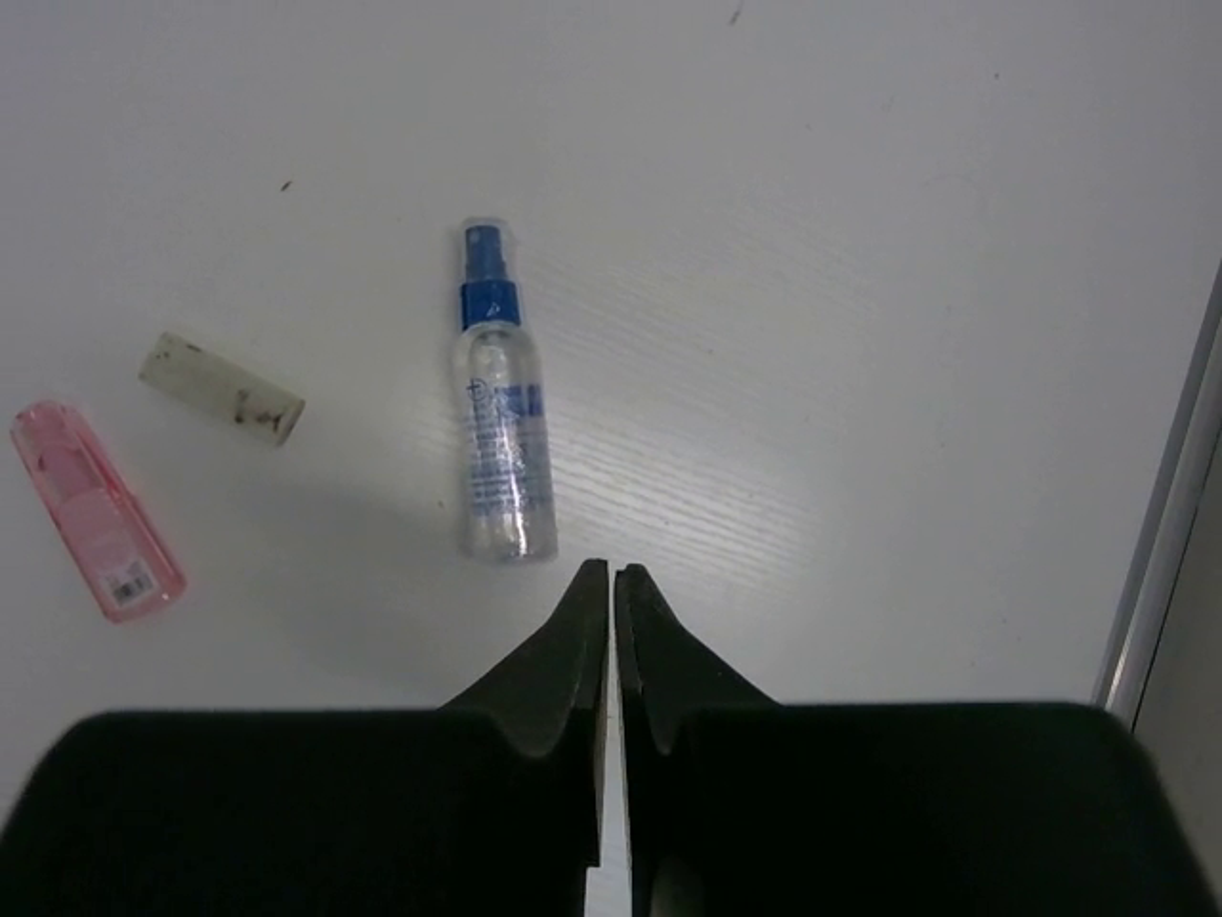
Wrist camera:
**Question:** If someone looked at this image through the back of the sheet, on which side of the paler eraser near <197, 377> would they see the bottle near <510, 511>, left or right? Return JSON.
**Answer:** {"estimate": "left"}

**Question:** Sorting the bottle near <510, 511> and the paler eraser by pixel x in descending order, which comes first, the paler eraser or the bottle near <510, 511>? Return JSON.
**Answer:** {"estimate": "the bottle"}

